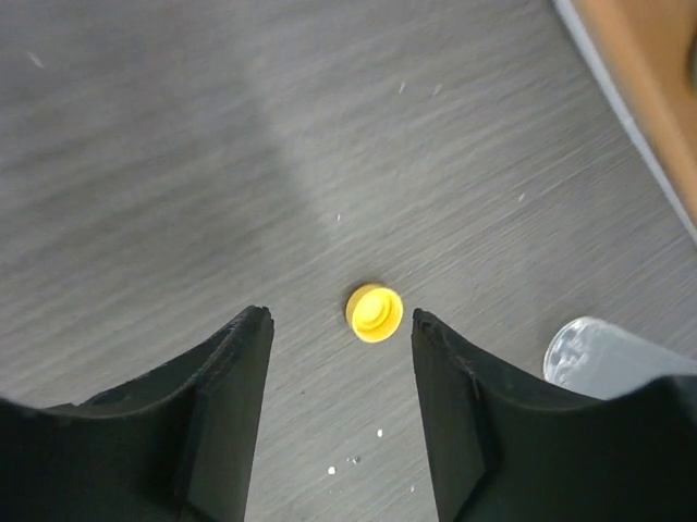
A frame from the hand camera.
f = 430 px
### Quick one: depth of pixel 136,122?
17.1 cm.

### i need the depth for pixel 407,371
26.6 cm.

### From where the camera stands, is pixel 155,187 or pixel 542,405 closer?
Pixel 542,405.

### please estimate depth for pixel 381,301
23.6 cm.

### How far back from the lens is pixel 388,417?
26.9 cm.

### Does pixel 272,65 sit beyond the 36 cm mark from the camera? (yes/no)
No.

